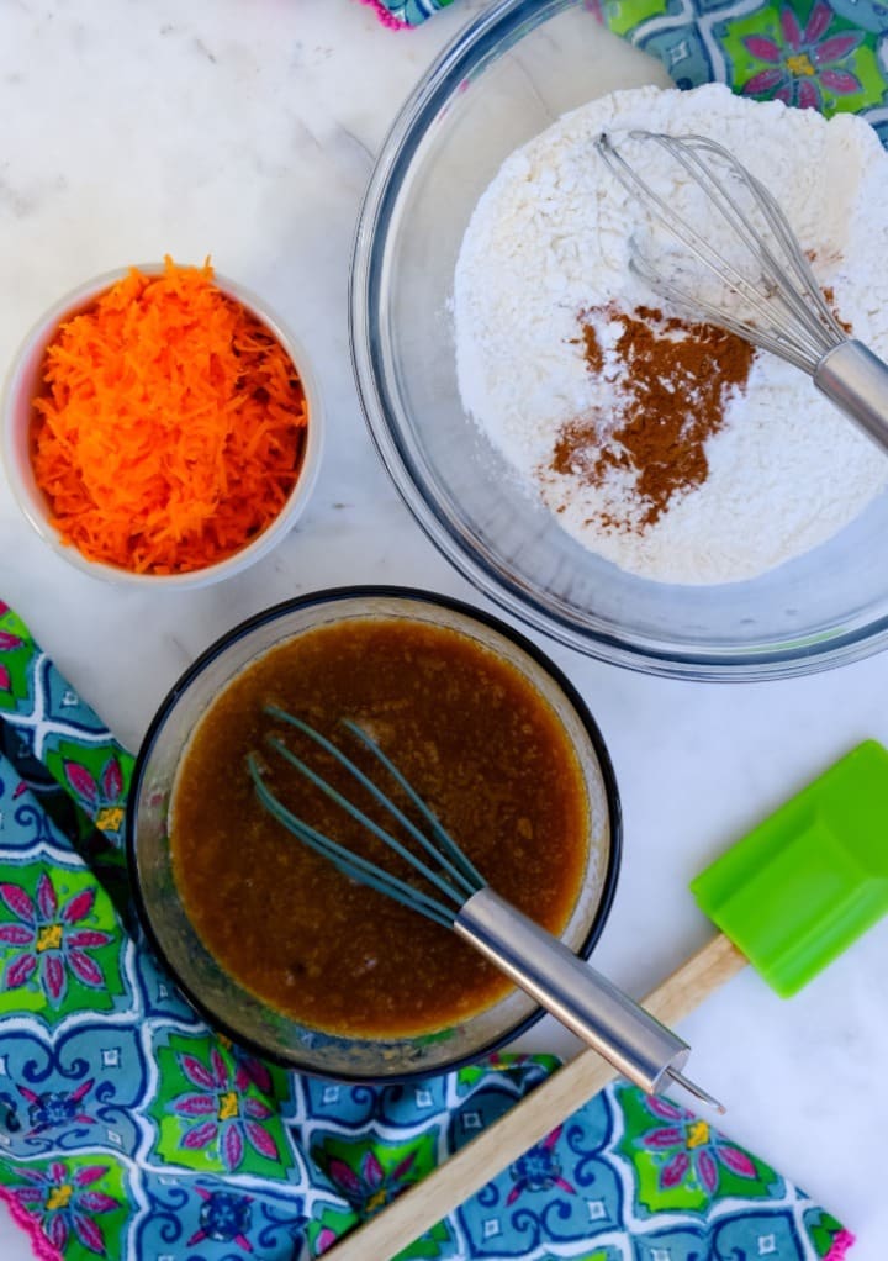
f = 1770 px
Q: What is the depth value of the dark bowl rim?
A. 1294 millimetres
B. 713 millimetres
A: B.
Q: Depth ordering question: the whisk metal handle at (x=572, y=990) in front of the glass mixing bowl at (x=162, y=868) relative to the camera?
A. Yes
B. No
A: A.
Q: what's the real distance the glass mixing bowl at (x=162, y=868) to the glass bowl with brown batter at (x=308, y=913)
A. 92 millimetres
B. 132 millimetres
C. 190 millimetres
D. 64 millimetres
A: D.
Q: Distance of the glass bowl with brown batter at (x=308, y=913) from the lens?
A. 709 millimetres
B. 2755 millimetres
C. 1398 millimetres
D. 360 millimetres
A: A.
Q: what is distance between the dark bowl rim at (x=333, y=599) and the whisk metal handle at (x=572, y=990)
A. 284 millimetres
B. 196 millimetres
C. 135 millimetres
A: B.
